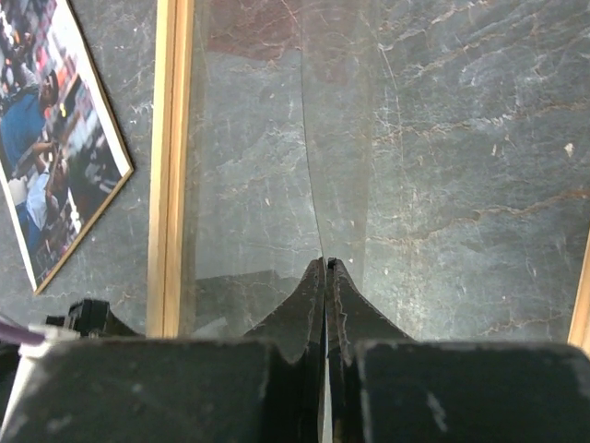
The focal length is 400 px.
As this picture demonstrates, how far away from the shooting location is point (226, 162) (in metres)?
0.319

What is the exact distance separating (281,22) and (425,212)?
165mm

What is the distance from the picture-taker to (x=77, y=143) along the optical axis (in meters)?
0.461

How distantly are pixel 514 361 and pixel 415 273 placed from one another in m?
0.202

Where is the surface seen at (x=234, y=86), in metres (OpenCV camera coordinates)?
(-0.045, -0.102, 0.307)

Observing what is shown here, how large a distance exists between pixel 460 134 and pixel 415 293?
92 mm

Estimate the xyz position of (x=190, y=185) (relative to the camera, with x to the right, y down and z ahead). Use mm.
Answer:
(-87, -30, 346)

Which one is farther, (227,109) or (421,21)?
(227,109)

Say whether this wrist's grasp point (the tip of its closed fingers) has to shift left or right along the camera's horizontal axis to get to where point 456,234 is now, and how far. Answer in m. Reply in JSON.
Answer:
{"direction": "right", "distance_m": 0.075}

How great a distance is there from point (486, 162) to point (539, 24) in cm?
6.8

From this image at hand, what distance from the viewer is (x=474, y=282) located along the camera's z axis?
0.669 feet

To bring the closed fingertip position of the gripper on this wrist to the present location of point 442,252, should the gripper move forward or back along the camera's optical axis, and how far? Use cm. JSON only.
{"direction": "forward", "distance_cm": 6.5}

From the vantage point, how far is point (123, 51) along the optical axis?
0.399 meters

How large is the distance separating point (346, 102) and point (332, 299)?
0.174 m

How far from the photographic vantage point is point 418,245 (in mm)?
223

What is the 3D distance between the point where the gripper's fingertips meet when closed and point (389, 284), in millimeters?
100

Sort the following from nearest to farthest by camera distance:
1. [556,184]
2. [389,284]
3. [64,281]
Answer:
[556,184] → [389,284] → [64,281]

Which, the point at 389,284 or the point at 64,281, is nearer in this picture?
the point at 389,284

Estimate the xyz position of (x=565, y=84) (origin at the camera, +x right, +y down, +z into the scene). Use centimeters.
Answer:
(12.5, -6.3, 17.2)

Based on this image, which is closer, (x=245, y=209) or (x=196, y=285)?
(x=245, y=209)

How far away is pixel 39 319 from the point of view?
57.4cm

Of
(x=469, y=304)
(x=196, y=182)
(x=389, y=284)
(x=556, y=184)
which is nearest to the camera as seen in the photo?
(x=556, y=184)

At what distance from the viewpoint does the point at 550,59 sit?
0.575ft

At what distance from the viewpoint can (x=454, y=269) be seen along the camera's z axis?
210mm

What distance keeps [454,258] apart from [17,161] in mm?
596

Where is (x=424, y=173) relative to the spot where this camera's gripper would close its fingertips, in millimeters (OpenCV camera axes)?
(61, -44, 69)

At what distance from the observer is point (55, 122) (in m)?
0.494
